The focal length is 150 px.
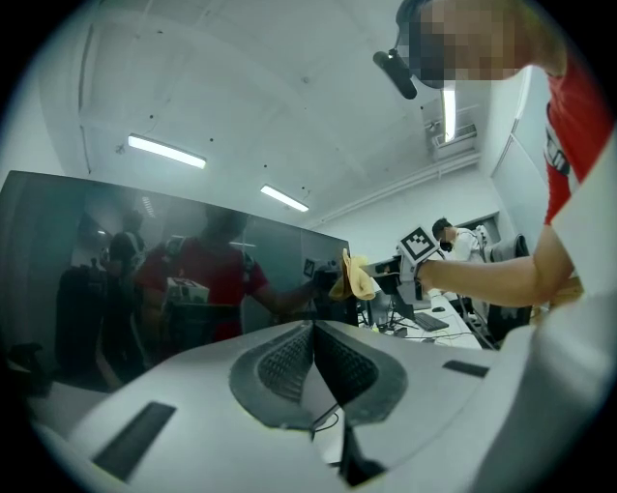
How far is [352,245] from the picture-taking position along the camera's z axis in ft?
11.043

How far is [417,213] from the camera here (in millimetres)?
2534

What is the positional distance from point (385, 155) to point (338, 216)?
1.753 m

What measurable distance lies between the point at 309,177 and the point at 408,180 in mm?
2073

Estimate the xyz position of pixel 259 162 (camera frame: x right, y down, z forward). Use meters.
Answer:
(-0.933, -1.597, 2.484)

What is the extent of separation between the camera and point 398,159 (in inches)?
100.36

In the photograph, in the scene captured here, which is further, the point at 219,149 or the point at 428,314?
the point at 219,149

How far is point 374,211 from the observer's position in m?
3.118

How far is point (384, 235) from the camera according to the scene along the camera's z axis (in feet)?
9.623

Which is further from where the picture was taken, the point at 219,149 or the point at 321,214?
the point at 321,214

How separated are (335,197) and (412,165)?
6.788 feet

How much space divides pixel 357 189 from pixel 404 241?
367.5cm

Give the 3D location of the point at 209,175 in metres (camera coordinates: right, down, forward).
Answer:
(-1.977, -1.417, 2.416)

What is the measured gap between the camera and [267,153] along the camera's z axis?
2332mm

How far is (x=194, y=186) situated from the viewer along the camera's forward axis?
250.5 centimetres

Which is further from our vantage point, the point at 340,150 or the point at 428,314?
the point at 340,150

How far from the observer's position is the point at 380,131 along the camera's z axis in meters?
2.022
